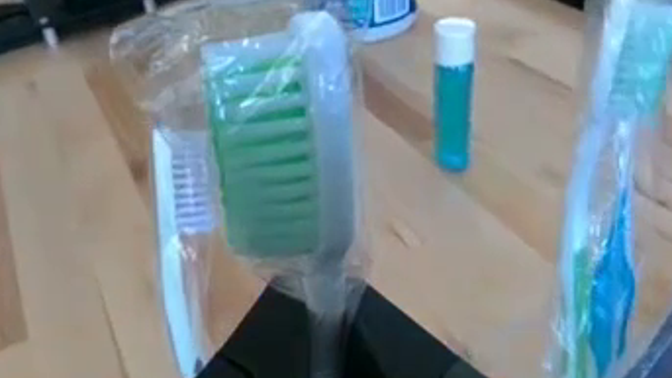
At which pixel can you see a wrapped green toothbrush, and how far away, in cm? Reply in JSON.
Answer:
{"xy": [263, 134], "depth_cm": 8.2}

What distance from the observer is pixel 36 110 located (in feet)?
1.698

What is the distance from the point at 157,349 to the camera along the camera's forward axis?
0.316 metres

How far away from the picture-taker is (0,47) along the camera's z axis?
0.614 meters

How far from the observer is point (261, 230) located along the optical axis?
8.6cm

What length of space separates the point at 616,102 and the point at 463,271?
18.8cm

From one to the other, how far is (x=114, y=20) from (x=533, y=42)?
411 mm

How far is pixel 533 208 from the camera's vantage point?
0.382 meters

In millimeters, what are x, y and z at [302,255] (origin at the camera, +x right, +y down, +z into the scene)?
(-5, 9, 87)

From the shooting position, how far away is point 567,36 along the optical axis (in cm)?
54.1

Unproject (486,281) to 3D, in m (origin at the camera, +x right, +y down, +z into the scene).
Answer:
(0.077, 0.048, 0.341)

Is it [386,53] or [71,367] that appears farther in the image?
[386,53]

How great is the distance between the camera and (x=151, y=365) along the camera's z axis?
0.309m

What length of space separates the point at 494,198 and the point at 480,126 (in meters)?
0.077

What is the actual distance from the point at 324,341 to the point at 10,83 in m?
0.573

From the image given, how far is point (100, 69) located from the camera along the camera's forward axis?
567 mm

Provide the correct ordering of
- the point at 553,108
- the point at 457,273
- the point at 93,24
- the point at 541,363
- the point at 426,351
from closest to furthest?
the point at 426,351
the point at 541,363
the point at 457,273
the point at 553,108
the point at 93,24

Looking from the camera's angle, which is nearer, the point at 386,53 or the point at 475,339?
the point at 475,339
